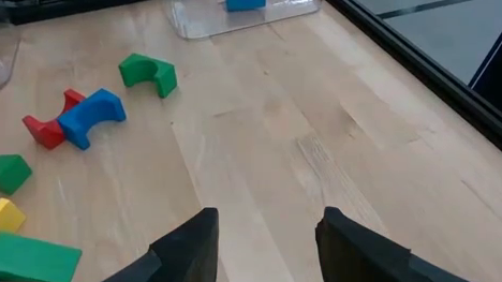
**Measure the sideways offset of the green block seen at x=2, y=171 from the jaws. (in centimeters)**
left 22.6

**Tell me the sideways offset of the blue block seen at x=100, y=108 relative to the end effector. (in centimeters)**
left 16.0

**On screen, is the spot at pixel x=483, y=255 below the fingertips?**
yes

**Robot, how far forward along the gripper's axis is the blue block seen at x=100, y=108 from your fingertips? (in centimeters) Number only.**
27.1

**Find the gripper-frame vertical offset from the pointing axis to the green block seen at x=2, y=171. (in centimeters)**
down 6.4

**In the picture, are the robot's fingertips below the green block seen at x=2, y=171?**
yes

